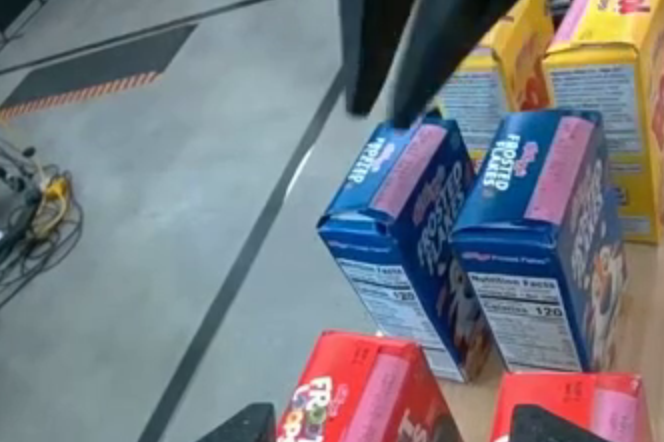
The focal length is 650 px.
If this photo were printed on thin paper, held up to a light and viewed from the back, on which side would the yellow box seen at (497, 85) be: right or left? Left.
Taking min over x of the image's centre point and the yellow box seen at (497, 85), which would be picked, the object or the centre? The centre.
